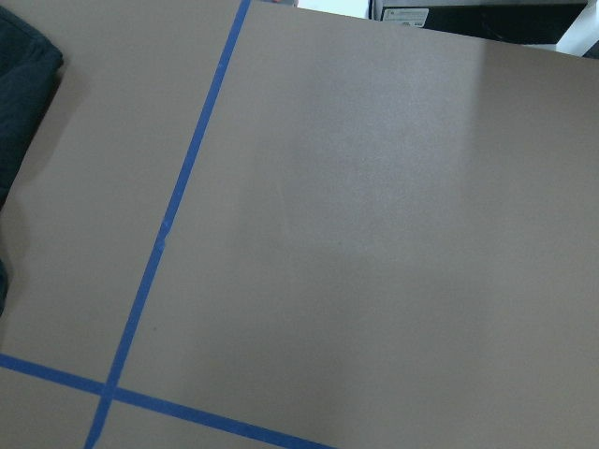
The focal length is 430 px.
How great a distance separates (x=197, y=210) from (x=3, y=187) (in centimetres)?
18.7

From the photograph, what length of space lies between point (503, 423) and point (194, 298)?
0.883 ft

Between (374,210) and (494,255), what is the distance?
0.11m

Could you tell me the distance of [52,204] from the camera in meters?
0.40

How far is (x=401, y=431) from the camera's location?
339 mm

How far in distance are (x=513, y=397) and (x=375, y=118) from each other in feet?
0.88

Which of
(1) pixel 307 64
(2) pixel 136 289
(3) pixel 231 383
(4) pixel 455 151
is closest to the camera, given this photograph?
(3) pixel 231 383

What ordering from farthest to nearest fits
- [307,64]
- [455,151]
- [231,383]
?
[307,64] → [455,151] → [231,383]

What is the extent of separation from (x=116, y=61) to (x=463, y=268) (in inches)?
15.56

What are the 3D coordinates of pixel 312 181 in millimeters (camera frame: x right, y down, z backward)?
(11, -38, -399)

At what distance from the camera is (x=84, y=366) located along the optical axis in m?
0.36

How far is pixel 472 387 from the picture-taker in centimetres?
34.6

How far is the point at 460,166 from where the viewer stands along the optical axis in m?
0.40

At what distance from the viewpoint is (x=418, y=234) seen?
0.38m

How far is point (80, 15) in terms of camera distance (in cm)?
46.3

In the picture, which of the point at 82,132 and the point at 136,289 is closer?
the point at 136,289

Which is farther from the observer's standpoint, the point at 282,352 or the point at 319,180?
the point at 319,180

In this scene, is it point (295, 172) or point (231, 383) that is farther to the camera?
point (295, 172)

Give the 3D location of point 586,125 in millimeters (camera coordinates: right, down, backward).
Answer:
(268, -91, -404)

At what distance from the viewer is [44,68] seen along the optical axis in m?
0.43

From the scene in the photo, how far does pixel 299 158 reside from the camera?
0.41m

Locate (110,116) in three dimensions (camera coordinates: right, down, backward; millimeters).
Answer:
(-187, -105, -427)

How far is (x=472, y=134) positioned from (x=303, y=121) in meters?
0.16
